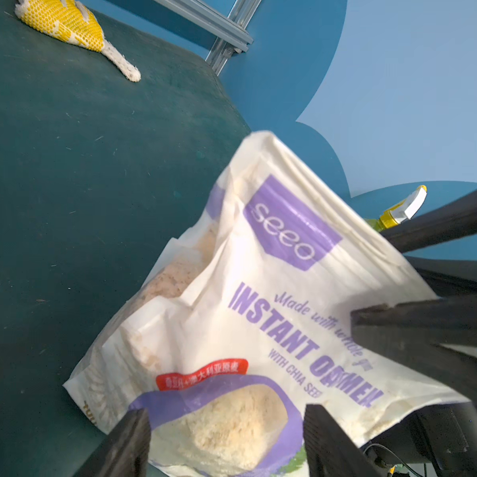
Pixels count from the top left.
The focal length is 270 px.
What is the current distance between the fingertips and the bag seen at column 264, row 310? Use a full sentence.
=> Measured from the fingertips, the bag seen at column 264, row 310 is 36 millimeters away.
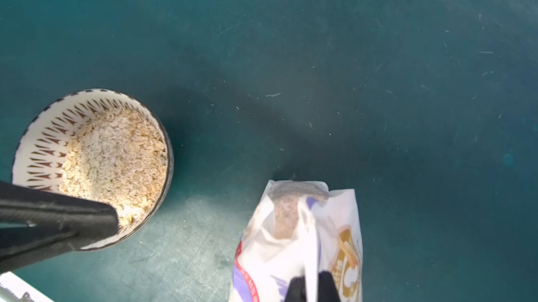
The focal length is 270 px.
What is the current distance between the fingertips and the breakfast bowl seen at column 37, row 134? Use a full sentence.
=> Measured from the fingertips, the breakfast bowl is 243 millimeters away.
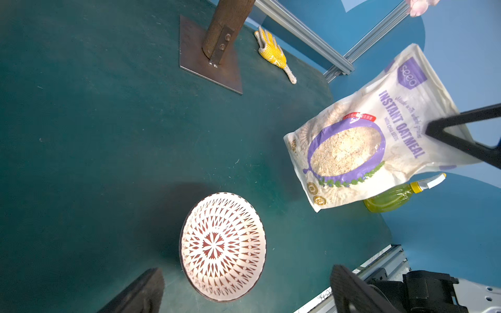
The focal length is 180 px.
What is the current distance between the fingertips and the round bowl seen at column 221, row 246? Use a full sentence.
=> Measured from the fingertips, the round bowl seen at column 221, row 246 is 158 millimeters away.
